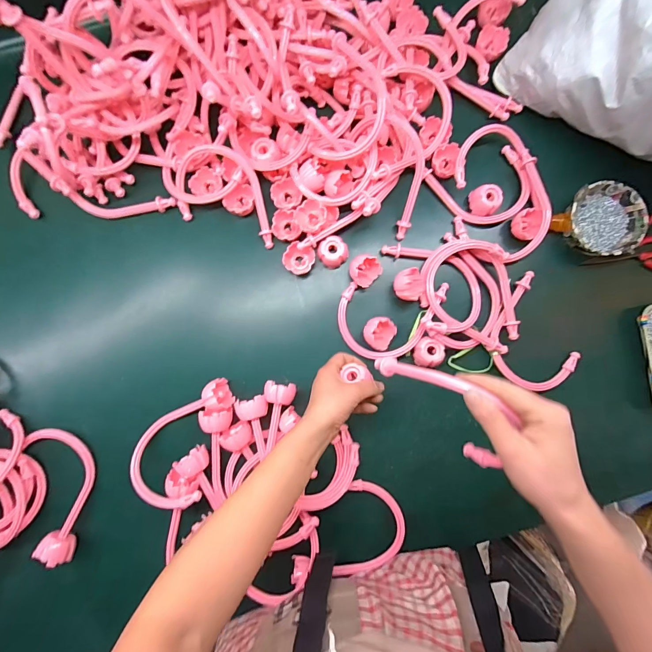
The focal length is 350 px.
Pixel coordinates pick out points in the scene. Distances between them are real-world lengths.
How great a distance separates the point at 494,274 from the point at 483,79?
321 millimetres

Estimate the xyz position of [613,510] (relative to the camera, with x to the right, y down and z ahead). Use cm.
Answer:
(72.5, 46.4, 88.2)

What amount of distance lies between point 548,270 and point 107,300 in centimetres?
73.9

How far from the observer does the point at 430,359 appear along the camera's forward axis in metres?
0.54

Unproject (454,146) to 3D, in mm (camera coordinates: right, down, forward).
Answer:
(210, -292, 570)

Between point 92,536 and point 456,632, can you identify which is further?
point 92,536

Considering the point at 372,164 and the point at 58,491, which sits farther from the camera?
the point at 58,491

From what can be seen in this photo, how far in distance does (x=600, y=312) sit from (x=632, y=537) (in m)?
0.67

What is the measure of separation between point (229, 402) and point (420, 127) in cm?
54.1

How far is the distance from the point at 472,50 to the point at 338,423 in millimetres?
632

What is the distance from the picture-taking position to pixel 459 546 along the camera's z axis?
0.55 meters

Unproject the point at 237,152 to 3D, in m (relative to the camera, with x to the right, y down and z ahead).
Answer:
(-0.140, -0.275, 0.555)

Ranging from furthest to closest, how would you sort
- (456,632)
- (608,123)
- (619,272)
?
1. (619,272)
2. (608,123)
3. (456,632)

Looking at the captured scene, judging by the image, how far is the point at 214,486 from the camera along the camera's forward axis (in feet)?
1.75

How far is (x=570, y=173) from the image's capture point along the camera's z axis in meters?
0.65

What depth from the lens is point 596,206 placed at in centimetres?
57.7

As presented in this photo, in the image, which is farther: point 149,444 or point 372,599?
point 149,444

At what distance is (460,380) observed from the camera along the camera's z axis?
13.15 inches

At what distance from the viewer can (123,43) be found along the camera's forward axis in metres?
0.52

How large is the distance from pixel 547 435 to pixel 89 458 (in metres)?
0.64

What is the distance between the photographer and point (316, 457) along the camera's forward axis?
1.340 ft

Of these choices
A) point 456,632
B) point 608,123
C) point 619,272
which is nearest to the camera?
point 456,632

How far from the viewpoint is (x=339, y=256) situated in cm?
55.6
